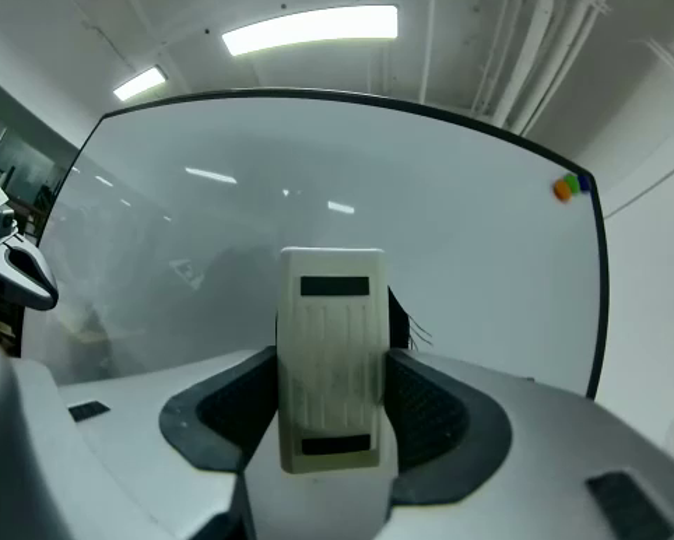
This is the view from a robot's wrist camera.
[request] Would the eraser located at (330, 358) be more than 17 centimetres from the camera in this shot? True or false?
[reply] false
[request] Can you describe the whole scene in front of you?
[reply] I'm facing a large whiteboard with a dark frame, and a pale cream block with two dark strips is held between the gripper's fingers. A few small colourful items sit at the board's upper right corner. Bright lights and pipes are visible on the ceiling above.
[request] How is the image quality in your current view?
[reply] The view is a bit soft and has strong wide-angle distortion, with the ceiling lights overexposed.
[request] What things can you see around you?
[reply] Whiteboard, cream block, gripper fingers, ceiling lights, pipes, small colourful items
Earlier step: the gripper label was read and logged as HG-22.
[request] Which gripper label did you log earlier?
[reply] The gripper label I logged was HG-22.
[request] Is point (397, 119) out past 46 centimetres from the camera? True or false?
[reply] false
